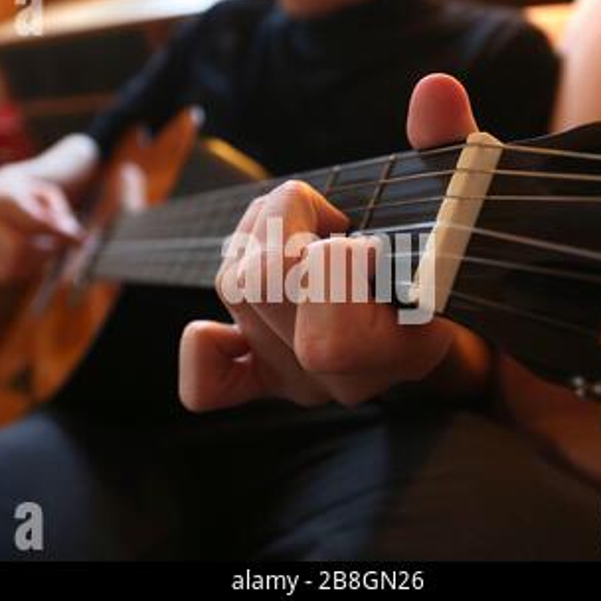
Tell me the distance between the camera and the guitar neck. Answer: 0.568 m.
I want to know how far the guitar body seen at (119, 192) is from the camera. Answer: 0.891 m.
